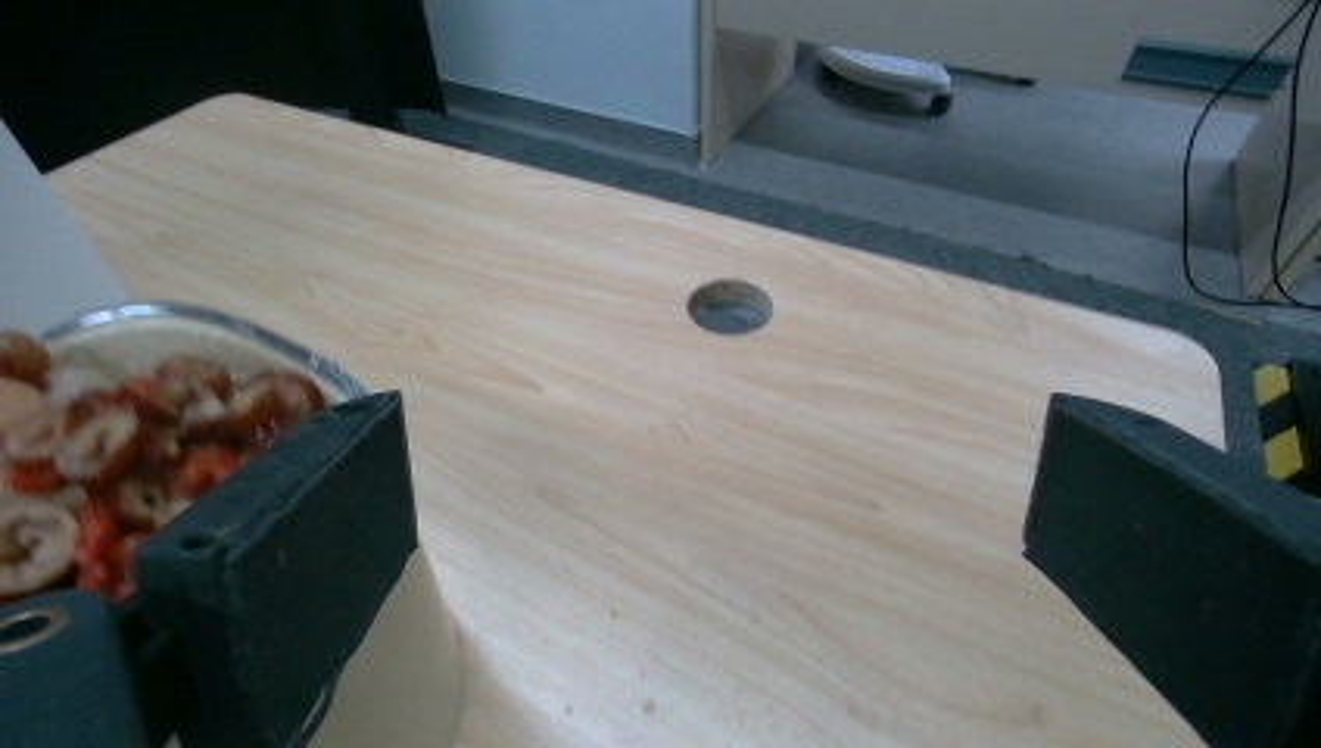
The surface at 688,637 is 0.0 cm above the table.
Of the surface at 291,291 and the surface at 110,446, the surface at 291,291 is lower.
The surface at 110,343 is 12.3 cm above the table.
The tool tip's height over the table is 17.3 cm.
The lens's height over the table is 26.0 cm.
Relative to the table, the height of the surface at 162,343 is 12.2 cm.
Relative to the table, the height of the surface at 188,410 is 13.4 cm.
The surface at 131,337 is 12.4 cm above the table.
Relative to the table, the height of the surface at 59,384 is 13.1 cm.
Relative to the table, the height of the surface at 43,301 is 6.5 cm.
